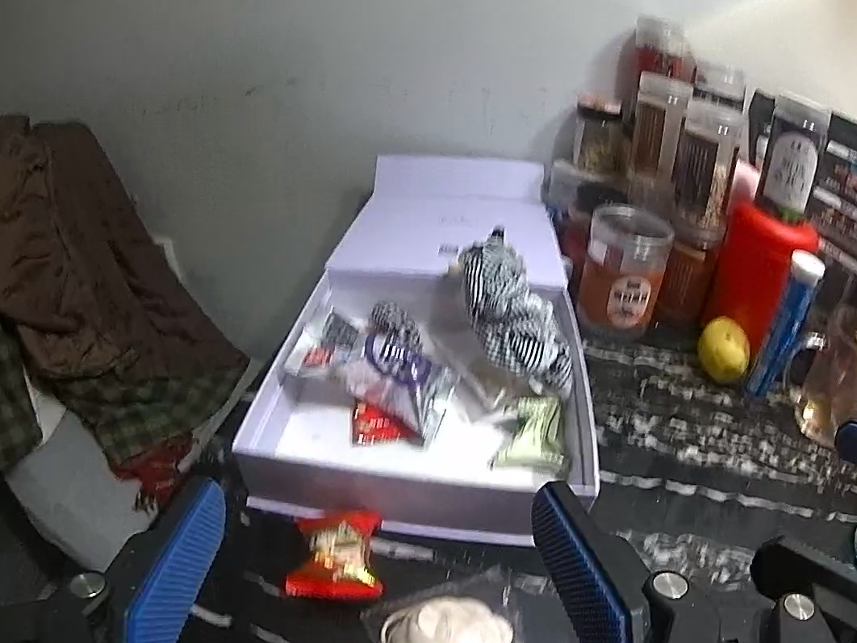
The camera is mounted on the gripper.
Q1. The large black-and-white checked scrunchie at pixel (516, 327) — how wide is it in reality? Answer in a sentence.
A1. My estimate is 6.1 centimeters.

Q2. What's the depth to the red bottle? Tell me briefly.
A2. Estimated at 34.8 centimeters.

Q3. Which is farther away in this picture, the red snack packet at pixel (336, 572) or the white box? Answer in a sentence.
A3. The white box lies farther out.

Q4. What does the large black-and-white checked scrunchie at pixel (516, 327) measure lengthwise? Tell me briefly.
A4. Roughly 13.9 centimeters at its longest.

